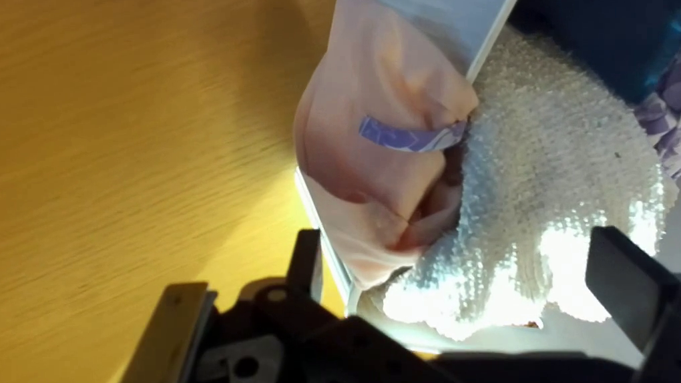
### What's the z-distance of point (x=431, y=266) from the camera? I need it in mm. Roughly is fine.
209 millimeters

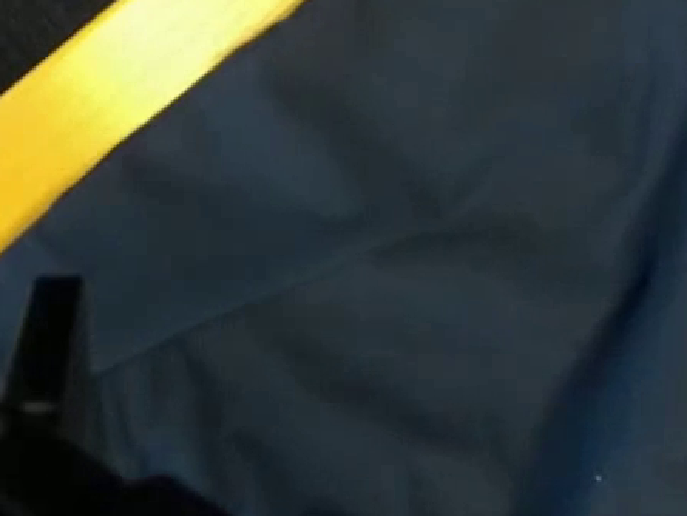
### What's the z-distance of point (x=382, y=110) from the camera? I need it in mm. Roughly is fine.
352 millimeters

